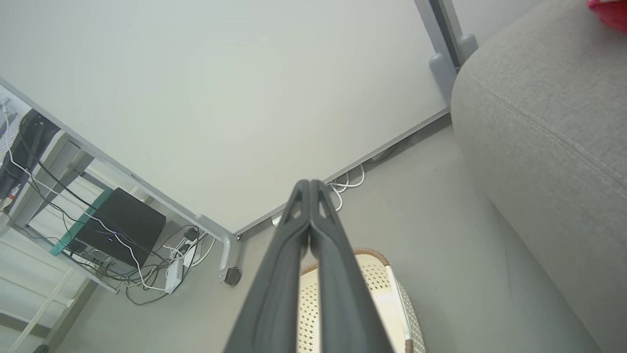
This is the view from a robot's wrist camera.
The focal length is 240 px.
the surface at <79, 302> farther than the surface at <378, 21> by ... 134.8cm.
farther from viewpoint the surface at <261, 102> vs the surface at <427, 318> ... The surface at <261, 102>.
measured depth of the surface at <405, 169> ... 75.3cm.
the surface at <461, 243> z-depth ... 51.5cm.
the surface at <509, 239> depth from viewpoint ... 46.2cm.
